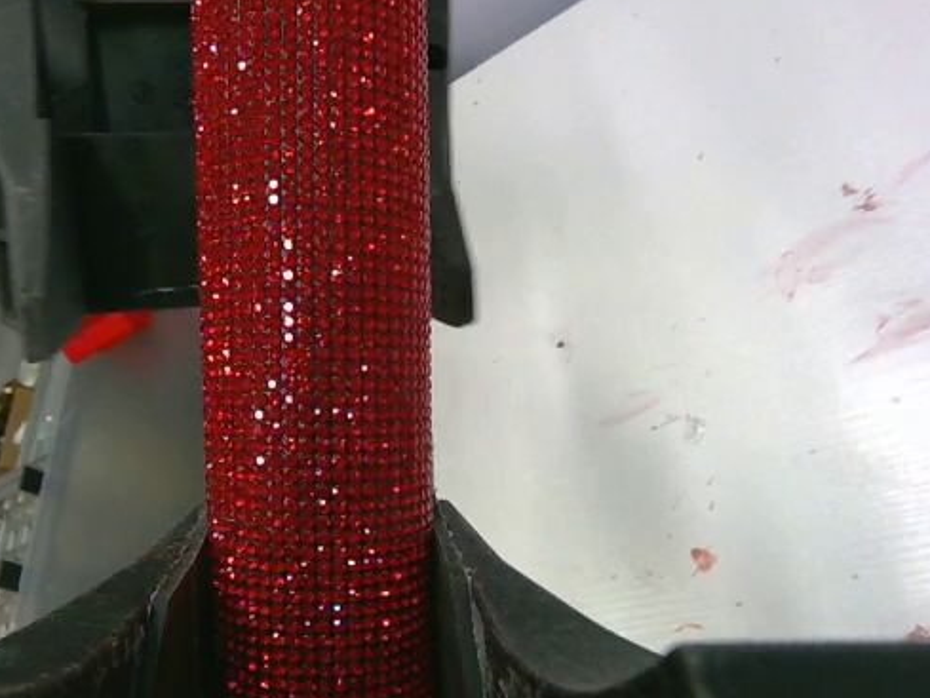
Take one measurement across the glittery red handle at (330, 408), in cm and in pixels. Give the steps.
Actual size ≈ 3.4 cm
Edges: (206, 410), (428, 407)
Apparent size = √((428 - 206)² + (410 - 407)²) = 222 px
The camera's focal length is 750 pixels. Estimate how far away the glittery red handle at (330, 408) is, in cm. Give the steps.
Distance from the camera = focal length × actual size / apparent size = 750 × 3.4 / 222 = 11.5 cm
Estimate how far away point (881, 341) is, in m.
0.362
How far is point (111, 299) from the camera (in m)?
0.216
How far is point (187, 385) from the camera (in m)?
0.754
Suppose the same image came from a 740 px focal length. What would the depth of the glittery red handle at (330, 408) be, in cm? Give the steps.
Distance from the camera = focal length × actual size / apparent size = 740 × 3.4 / 222 = 11.3 cm
